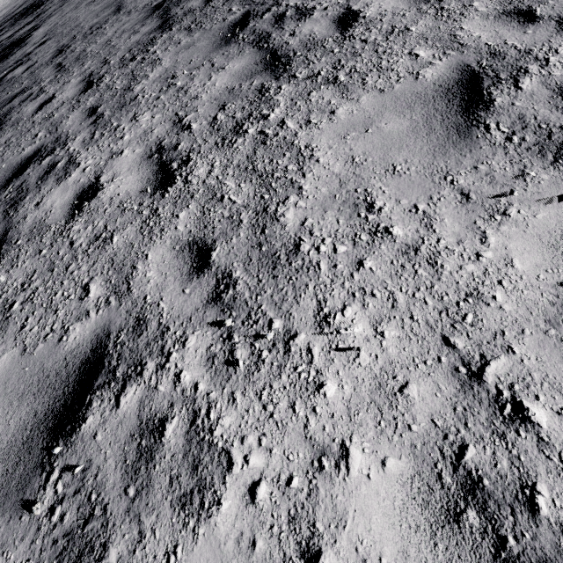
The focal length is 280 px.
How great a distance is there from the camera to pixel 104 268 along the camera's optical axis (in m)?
2.63

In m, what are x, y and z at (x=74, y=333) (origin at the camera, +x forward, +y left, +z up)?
(2.33, 1.72, -0.43)

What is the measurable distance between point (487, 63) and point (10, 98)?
31.0 feet

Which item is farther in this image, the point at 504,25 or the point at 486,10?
the point at 486,10

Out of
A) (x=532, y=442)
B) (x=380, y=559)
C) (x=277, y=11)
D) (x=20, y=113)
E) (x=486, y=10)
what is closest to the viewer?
(x=380, y=559)

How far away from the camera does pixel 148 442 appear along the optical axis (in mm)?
1775

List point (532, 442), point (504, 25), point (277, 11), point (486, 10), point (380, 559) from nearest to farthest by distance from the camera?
point (380, 559) → point (532, 442) → point (504, 25) → point (486, 10) → point (277, 11)

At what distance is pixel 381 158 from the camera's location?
2.45 m

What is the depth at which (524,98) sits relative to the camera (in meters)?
2.39

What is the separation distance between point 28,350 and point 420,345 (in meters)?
3.04

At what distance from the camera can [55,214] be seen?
329 centimetres

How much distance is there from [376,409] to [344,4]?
5.30 metres

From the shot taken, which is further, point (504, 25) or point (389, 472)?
point (504, 25)

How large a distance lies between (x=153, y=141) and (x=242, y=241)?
228 cm

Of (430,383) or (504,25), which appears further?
(504,25)

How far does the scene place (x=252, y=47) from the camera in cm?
415

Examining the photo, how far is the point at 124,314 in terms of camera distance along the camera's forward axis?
90.7 inches

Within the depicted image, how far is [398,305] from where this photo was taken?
1.85 m

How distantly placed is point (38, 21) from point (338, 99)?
17544mm

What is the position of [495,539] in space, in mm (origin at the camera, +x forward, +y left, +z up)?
(1272, -968, -1167)

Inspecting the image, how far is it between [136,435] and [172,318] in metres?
0.80

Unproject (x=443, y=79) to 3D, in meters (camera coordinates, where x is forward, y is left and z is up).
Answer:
(2.75, -1.58, 1.97)

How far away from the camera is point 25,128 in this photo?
5.11 m
